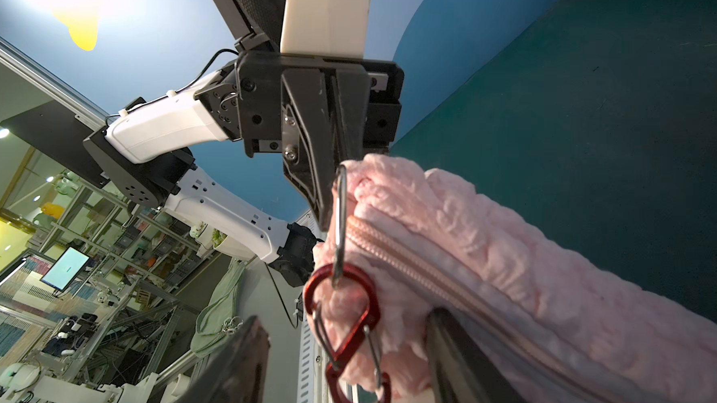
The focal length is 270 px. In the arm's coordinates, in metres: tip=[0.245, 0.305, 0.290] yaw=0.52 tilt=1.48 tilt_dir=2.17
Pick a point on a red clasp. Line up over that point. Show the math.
Red clasp: pixel (338, 356)
Where the gripper would land: (338, 336)
Gap right in the picture ≈ 0.003 m
Gap up in the picture ≈ -0.007 m
Picture right, in the arm's axes = (cos(yaw), sin(yaw)) = (cos(0.52), sin(0.52)) = (0.868, 0.497)
Picture up, in the arm's axes = (-sin(yaw), cos(yaw)) = (-0.497, 0.868)
Move = gap right × picture right + gap up × picture up = 0.003 × (0.868, 0.497) + (-0.007) × (-0.497, 0.868) = (0.006, -0.005) m
Goal = tip + move = (0.245, 0.305) + (0.006, -0.005) = (0.251, 0.300) m
Distance to move = √(0.006² + (-0.005)²) = 0.008 m
Lined up before moving (within 0.02 m)? 0.008 < 0.02, so yes
